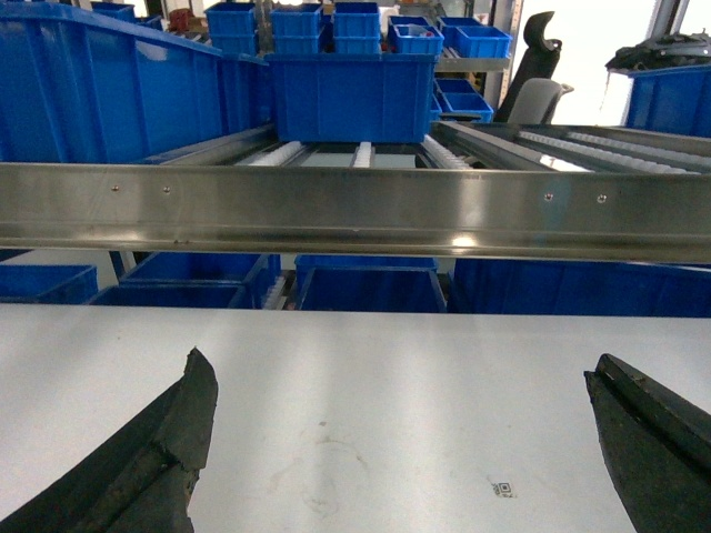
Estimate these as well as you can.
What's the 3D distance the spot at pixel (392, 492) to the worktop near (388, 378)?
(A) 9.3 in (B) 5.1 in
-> (B)
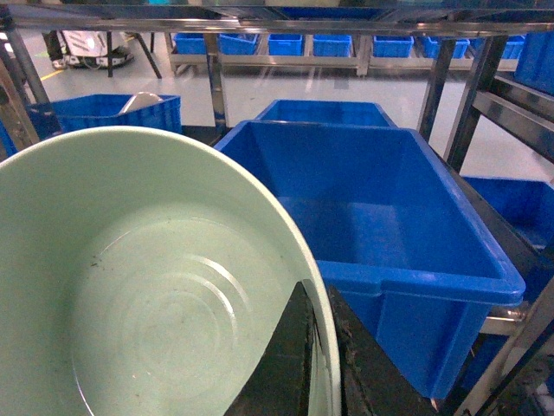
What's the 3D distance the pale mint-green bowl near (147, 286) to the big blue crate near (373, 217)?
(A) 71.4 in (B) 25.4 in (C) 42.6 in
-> (B)
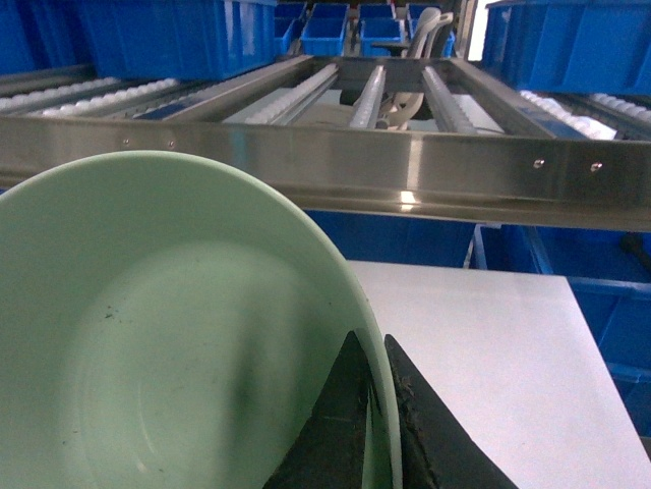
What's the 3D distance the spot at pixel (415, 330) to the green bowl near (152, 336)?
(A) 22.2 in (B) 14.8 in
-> (B)
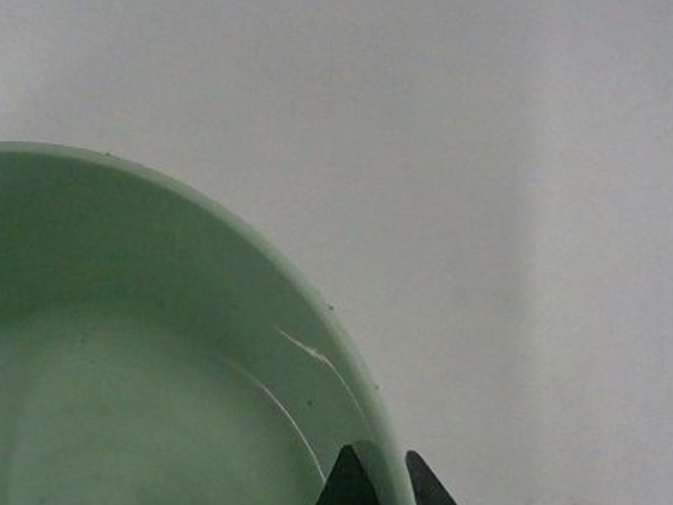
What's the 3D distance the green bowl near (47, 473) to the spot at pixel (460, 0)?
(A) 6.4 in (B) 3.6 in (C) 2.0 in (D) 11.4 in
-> (A)
